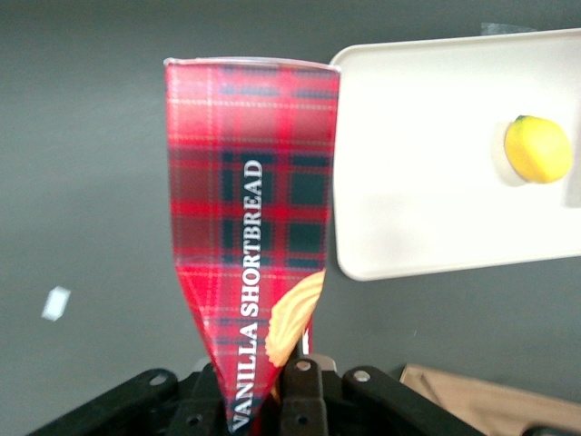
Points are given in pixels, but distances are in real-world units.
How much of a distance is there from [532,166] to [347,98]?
225 mm

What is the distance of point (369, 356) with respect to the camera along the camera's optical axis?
46.8 cm

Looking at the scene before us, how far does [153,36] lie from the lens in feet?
1.198

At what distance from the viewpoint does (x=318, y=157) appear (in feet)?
0.258

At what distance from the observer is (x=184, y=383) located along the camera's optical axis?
0.384 feet

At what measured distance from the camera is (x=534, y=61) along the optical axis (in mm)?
401

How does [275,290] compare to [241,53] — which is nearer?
[275,290]

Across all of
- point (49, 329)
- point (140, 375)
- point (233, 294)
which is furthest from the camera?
point (49, 329)

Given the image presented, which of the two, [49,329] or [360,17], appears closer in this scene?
[360,17]

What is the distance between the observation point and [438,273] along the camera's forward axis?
0.450 meters

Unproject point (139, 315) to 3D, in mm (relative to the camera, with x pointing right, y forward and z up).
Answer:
(-188, 430, -114)

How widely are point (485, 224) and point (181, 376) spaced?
43.3cm

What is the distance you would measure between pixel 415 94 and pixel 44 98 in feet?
1.321

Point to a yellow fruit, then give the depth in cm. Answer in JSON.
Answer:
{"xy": [537, 150], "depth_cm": 38.6}

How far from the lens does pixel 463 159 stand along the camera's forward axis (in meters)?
0.419

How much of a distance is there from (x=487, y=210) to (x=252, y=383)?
43.3 centimetres

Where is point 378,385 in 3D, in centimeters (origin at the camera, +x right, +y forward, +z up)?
(2.5, 10.3, -4.8)

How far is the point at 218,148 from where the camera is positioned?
0.253 feet
